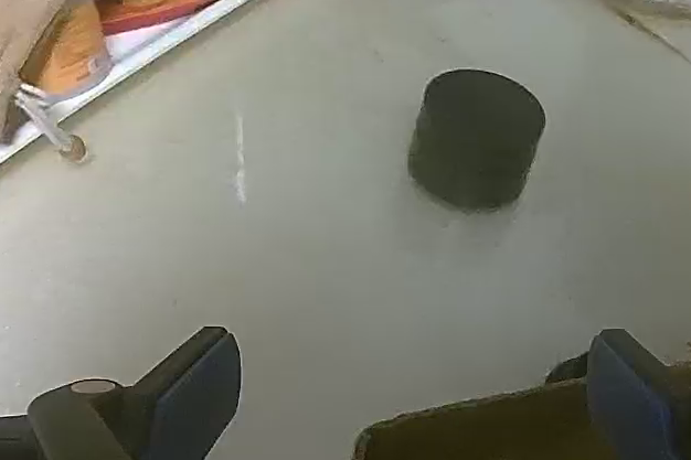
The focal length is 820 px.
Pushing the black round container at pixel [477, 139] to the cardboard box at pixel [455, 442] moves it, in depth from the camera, closer
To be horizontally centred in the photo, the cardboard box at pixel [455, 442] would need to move left.
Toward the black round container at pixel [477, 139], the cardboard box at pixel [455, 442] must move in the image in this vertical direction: up.
